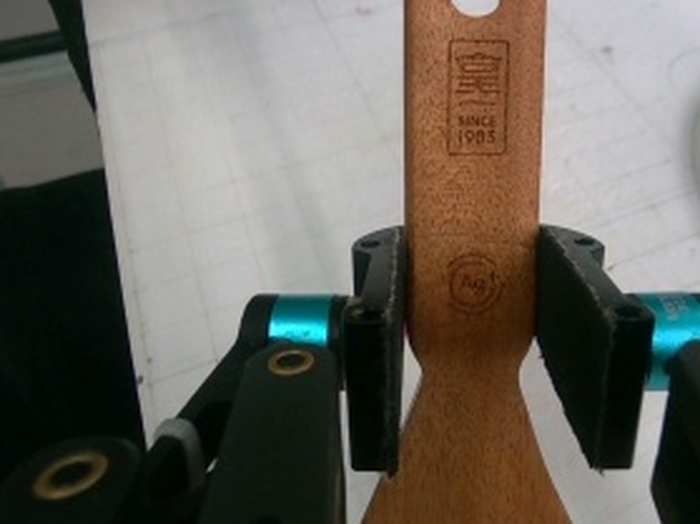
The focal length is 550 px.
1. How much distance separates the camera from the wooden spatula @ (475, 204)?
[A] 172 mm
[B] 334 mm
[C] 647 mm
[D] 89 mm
D
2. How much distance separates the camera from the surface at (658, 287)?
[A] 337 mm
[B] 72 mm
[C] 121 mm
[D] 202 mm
D
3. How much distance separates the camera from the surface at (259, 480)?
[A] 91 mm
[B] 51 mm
B
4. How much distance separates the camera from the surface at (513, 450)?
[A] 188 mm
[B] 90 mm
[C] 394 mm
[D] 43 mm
B
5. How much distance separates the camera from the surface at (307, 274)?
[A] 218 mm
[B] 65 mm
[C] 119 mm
A
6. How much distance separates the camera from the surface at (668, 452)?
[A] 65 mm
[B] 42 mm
A
